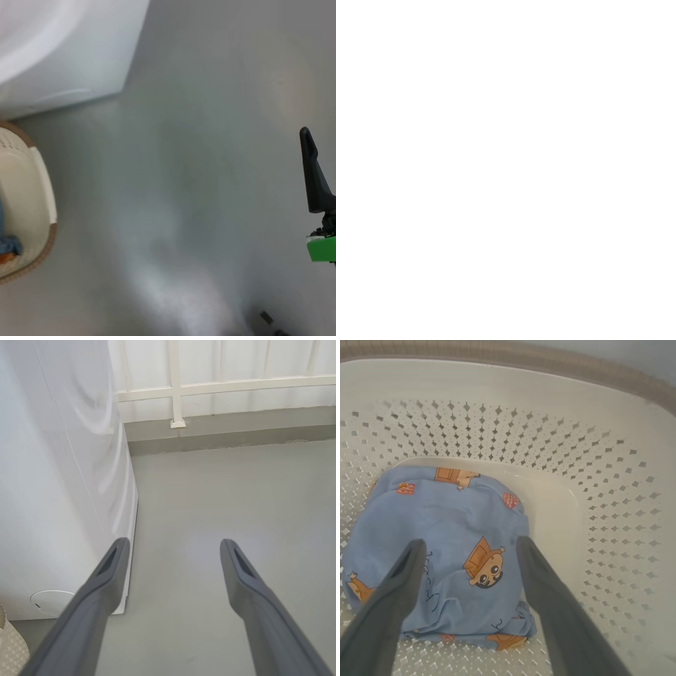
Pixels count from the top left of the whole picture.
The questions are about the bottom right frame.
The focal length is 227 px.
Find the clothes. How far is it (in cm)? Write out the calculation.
Pixel: (441, 522)
Opposite edges: (433, 641), (455, 469)
Size in the image = sqrt((455 - 433)^2 + (641 - 469)^2) = 173 px
Actual size: about 15.1 cm
Distance from the camera = focal length * actual size / size in the image = 227 * 15.1 / 173 = 19.8 cm
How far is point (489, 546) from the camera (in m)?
0.201
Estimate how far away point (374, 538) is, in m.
0.193
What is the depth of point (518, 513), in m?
0.213
